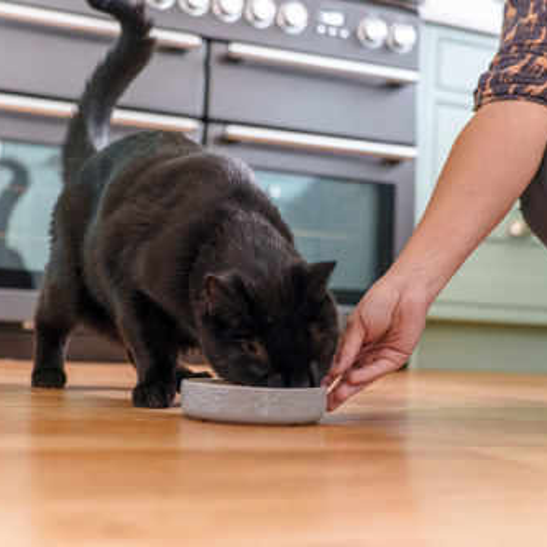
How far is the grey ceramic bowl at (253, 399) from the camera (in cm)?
102.7
